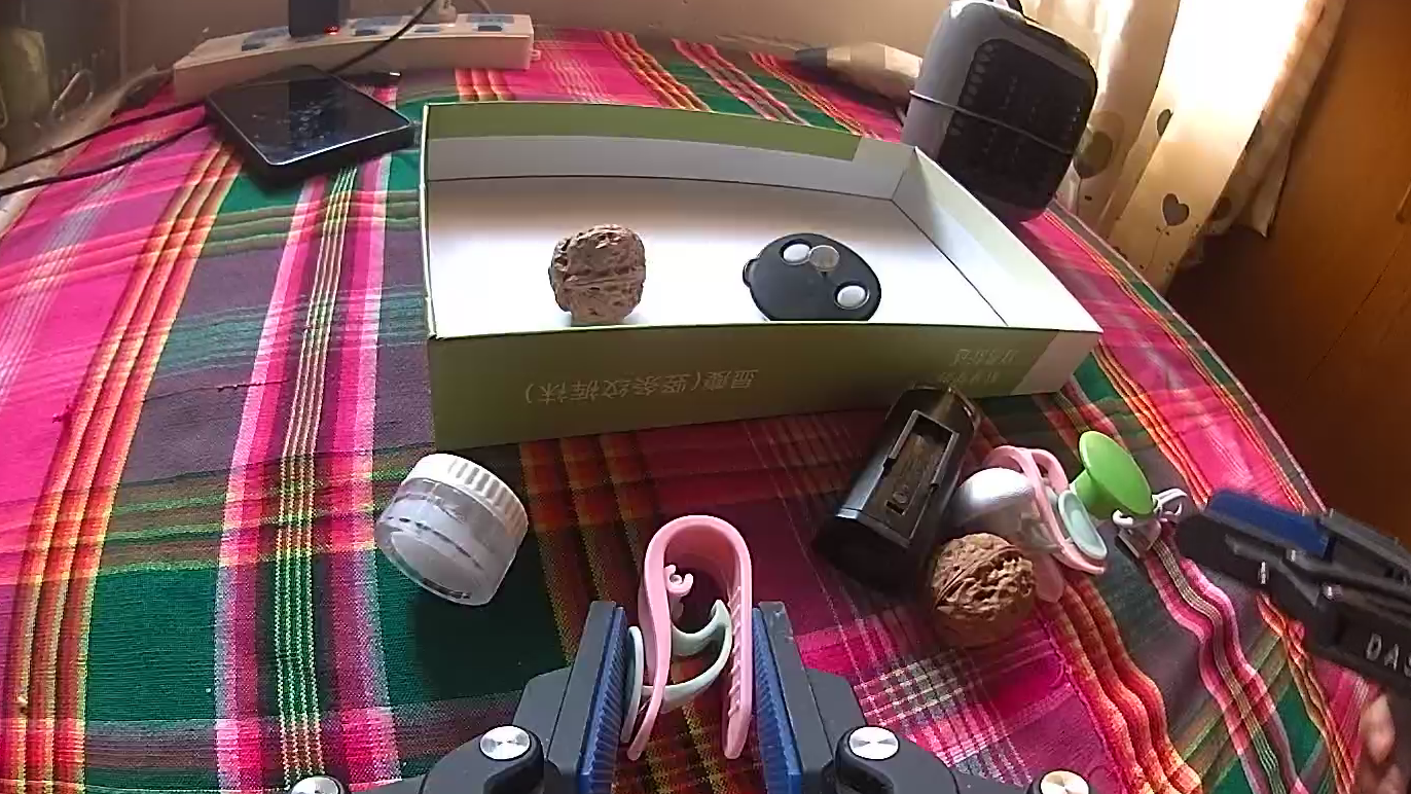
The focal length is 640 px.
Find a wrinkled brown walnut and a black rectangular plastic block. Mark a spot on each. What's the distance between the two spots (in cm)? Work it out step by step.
Wrinkled brown walnut: at (597, 274), depth: about 16.9 cm
Black rectangular plastic block: at (898, 490), depth: about 14.8 cm
Offset in the image plane: about 9.6 cm
Depth offset = 16.9 - 14.8 = 2.1 cm
Straight-line distance = sqrt(offset in the image plane^2 + depth offset^2) = sqrt(9.6^2 + 2.1^2) = 9.8 cm
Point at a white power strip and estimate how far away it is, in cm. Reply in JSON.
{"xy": [358, 47], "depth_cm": 29.7}
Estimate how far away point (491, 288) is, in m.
0.189
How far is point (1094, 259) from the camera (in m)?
0.384
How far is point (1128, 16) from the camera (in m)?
0.344
